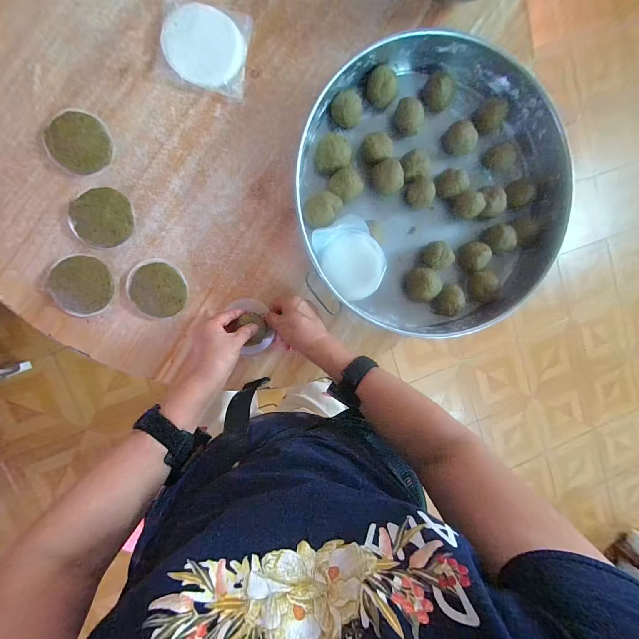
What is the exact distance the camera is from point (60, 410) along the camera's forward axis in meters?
1.173

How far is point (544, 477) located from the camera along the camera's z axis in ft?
5.303

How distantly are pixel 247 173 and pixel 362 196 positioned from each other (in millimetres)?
185

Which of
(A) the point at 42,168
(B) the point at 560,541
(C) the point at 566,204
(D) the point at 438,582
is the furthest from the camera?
(C) the point at 566,204

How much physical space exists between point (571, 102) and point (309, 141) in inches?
70.69

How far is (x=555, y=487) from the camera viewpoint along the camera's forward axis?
1.629m

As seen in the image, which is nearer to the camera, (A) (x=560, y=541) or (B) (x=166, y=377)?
(A) (x=560, y=541)

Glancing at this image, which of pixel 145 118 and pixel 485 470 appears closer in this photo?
pixel 485 470

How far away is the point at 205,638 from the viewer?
142 millimetres

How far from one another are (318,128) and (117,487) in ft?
1.690

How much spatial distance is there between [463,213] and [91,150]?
1.868 feet

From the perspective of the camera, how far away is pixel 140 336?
0.461 m

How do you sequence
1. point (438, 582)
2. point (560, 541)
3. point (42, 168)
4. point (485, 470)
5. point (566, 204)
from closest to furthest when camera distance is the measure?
1. point (438, 582)
2. point (560, 541)
3. point (485, 470)
4. point (42, 168)
5. point (566, 204)

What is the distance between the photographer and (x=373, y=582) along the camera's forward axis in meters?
0.165

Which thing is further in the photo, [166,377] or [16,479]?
[16,479]

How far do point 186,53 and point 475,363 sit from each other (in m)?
1.565

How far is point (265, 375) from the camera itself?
19.44 inches

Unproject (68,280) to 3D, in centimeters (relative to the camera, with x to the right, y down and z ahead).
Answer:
(-36.3, -5.6, 43.6)

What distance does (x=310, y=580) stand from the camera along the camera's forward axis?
0.177 metres

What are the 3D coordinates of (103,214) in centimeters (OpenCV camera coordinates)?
(-30.9, -15.0, 43.2)

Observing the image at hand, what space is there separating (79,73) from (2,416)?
4.210 feet

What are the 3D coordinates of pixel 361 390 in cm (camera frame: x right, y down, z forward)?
(5.1, 8.6, 36.3)

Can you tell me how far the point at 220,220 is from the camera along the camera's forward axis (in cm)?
46.6
